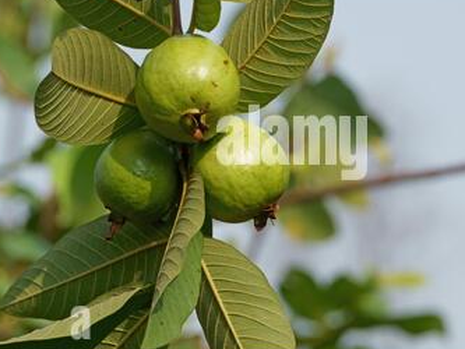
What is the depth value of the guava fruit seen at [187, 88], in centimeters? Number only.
88.8
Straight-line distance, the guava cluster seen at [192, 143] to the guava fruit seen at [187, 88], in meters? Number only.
0.053
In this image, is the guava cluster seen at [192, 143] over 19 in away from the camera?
Yes.
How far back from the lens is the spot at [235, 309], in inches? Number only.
36.6
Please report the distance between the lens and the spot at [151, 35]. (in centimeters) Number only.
94.5
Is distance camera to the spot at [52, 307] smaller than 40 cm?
No.
